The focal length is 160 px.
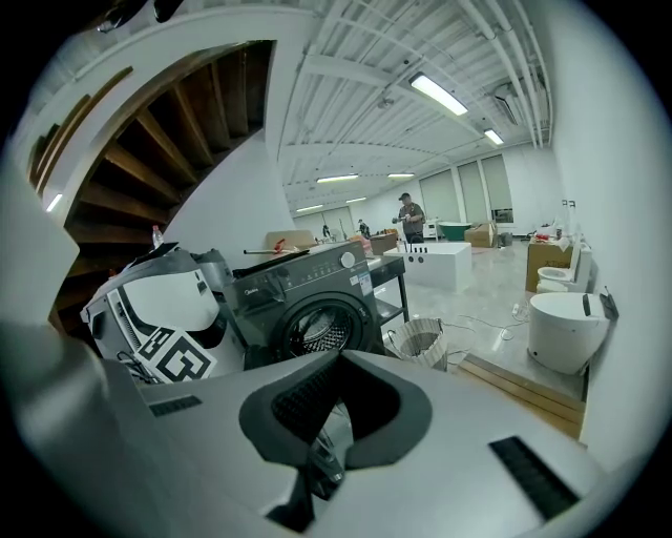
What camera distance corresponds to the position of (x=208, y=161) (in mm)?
1341

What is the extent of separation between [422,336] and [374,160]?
4.939 meters

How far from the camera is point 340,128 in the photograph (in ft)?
7.852

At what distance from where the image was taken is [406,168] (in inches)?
210.01

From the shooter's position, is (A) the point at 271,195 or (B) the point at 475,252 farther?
(B) the point at 475,252

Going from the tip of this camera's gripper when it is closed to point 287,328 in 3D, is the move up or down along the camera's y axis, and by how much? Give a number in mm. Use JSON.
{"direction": "down", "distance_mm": 183}

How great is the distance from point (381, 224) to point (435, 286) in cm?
428.7

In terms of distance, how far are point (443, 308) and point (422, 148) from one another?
15.320 ft

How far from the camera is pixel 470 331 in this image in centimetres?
137.2

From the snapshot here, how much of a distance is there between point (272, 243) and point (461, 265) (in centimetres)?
280.0

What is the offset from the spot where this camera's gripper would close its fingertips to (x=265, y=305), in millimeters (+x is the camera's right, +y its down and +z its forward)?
(-268, 79, 460)

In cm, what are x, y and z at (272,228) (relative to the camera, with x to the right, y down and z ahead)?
(-91.9, -59.2, 211.5)

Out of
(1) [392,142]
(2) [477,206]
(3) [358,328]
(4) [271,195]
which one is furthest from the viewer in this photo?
(2) [477,206]

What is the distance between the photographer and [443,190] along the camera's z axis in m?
5.340

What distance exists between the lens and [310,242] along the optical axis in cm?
203.4

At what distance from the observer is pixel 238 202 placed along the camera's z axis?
1.786 meters

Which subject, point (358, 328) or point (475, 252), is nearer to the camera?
point (358, 328)

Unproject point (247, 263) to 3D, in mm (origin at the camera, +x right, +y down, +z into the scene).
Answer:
(-1183, -95, 1922)

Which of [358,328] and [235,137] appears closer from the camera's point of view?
[358,328]

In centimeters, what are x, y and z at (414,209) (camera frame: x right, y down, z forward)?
(171.4, -136.4, 324.1)

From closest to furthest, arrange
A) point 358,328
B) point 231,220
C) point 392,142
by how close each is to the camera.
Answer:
1. point 358,328
2. point 231,220
3. point 392,142

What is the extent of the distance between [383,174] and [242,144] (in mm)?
5376

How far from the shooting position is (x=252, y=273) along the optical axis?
0.571 metres

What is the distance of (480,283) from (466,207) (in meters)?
4.522

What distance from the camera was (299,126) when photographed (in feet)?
6.757

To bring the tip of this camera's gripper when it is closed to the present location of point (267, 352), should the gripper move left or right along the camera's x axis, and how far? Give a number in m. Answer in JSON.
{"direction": "left", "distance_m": 0.286}

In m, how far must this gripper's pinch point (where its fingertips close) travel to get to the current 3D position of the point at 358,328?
0.723
